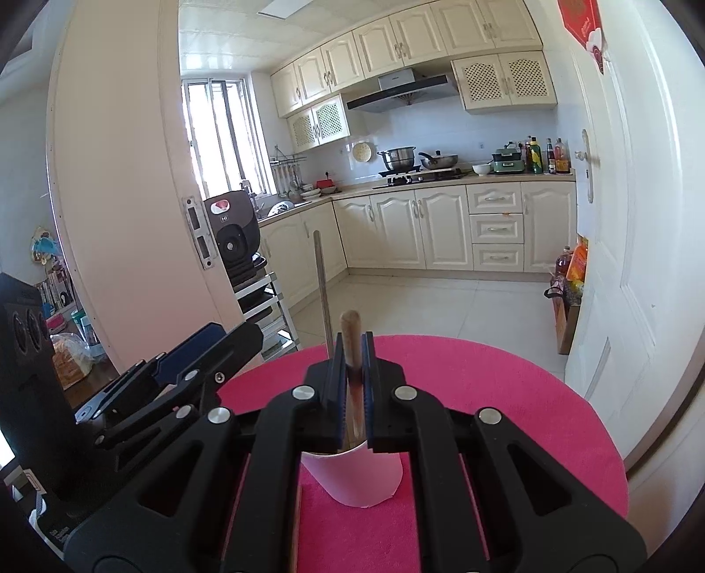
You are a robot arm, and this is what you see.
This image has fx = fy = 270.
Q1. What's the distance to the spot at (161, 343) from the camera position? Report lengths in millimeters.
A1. About 390 millimeters.

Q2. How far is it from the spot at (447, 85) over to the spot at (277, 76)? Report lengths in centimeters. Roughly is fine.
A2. About 182 centimeters.

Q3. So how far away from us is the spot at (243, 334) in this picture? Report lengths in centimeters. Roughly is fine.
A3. About 13 centimeters.

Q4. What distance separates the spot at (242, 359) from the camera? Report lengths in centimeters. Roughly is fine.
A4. About 13 centimeters.

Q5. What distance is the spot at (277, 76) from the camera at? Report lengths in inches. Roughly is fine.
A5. About 91 inches.

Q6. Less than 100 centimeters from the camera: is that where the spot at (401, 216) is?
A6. Nope.

